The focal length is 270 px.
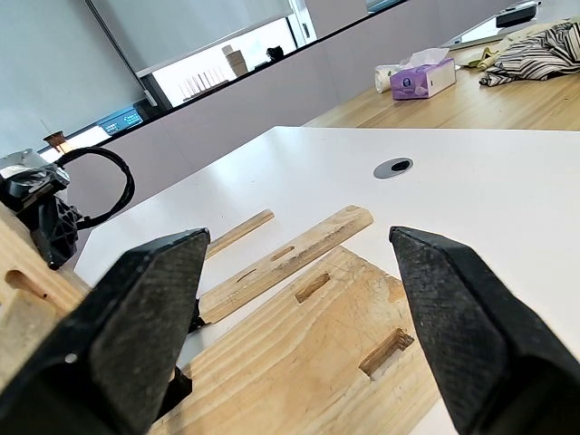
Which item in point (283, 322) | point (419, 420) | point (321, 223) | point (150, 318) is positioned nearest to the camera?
point (150, 318)

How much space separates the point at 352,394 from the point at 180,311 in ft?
0.43

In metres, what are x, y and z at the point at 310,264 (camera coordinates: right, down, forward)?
(0.017, 0.041, 0.303)

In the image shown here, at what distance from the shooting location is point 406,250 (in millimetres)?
90

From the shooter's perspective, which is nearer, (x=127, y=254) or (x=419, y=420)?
(x=127, y=254)

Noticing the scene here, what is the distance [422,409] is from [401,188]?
26.4cm

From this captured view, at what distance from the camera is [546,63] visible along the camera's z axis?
452 millimetres

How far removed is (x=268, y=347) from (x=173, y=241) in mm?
165

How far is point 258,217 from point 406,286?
0.38 meters

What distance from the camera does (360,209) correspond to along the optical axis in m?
0.35

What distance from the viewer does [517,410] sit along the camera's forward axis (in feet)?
0.17

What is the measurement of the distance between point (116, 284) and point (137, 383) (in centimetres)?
2.3

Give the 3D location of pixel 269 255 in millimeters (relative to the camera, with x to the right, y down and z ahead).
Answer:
(-32, 36, 348)

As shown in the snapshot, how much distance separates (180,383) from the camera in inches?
8.50

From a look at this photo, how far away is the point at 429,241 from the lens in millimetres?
77

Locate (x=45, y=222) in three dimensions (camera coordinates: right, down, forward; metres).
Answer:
(-0.173, -0.003, 0.190)

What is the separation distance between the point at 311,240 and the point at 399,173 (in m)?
0.17

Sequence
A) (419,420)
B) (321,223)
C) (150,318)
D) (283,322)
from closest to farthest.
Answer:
(150,318)
(419,420)
(283,322)
(321,223)

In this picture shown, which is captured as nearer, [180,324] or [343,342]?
[180,324]

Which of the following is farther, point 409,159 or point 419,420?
point 409,159

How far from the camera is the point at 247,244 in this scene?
15.77 inches

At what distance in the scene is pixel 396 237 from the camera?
0.322 feet

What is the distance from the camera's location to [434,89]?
636mm
